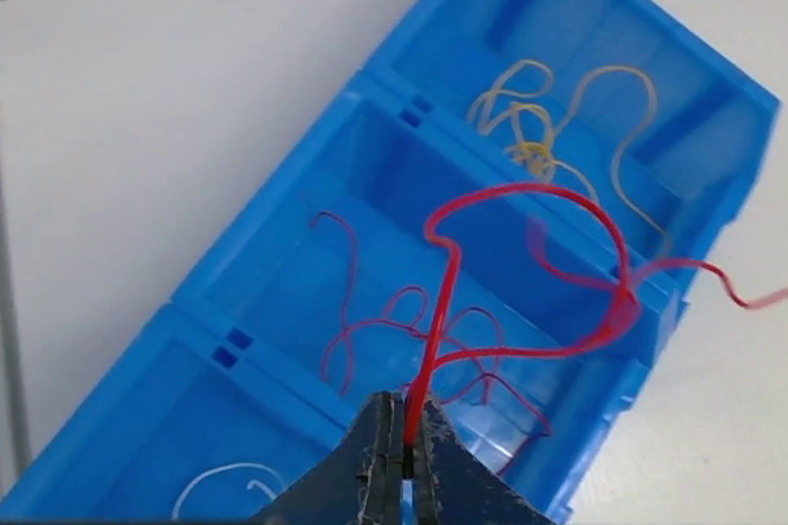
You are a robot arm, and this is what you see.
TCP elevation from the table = 26.7cm
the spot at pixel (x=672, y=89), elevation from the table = 7.8cm
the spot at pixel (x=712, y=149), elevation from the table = 5.9cm
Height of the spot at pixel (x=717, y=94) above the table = 9.6cm
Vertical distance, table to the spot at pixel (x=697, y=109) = 7.9cm
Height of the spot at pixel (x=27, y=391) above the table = 0.0cm
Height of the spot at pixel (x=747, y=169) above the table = 6.4cm
